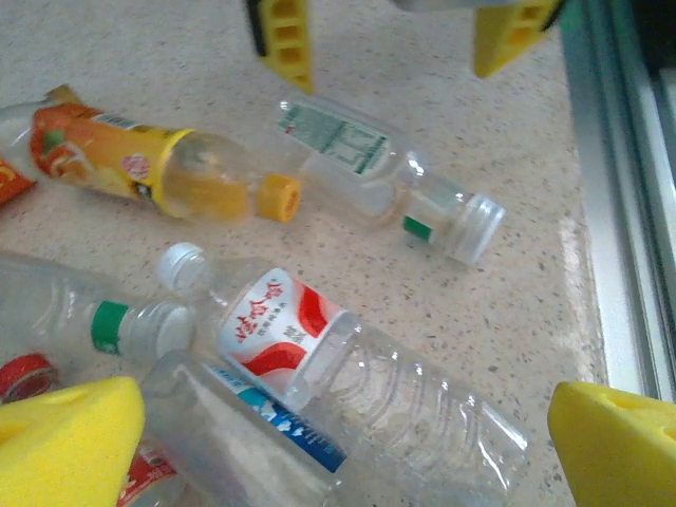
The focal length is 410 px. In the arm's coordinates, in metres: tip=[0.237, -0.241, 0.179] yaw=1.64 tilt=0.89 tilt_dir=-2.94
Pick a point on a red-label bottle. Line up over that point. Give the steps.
Red-label bottle: at (349, 370)
Spot straight below the gripper: (382, 417)
Error right in the image ≈ -0.016 m
Error up in the image ≈ 0.022 m
Image right, in the arm's axes = (cos(yaw), sin(yaw)) = (cos(1.64), sin(1.64)) = (-0.069, 0.998)
Image up, in the arm's axes = (-sin(yaw), cos(yaw)) = (-0.998, -0.069)
Move = error right * image right + error up * image up = -0.016 * (-0.069, 0.998) + 0.022 * (-0.998, -0.069) = (-0.021, -0.017) m
Goal = tip + move = (0.237, -0.241) + (-0.021, -0.017) = (0.216, -0.258) m
Length of the move = sqrt((-0.021)^2 + (-0.017)^2) = 0.027 m
Lined up already (within 0.02 m)? 0.027 >= 0.02, so no
